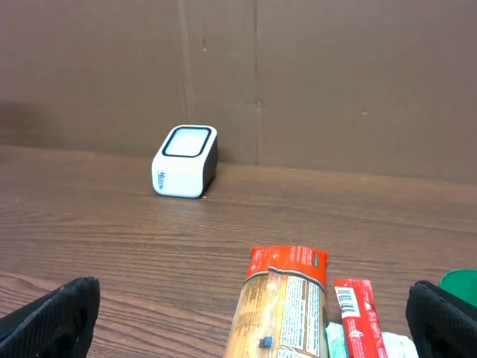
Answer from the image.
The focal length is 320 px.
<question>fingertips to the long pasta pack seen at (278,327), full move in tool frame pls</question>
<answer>right by 2 cm; down by 15 cm; forward by 11 cm</answer>
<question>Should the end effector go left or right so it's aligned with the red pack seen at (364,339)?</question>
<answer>right</answer>
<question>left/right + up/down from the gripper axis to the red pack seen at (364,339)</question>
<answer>right by 8 cm; down by 14 cm</answer>
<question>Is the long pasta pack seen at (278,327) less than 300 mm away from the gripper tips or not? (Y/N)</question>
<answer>Y</answer>
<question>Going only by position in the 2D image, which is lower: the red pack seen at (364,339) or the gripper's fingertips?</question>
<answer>the red pack seen at (364,339)</answer>
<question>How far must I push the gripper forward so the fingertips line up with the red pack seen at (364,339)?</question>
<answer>roughly 10 cm</answer>
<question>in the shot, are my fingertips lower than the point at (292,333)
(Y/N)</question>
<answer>N</answer>
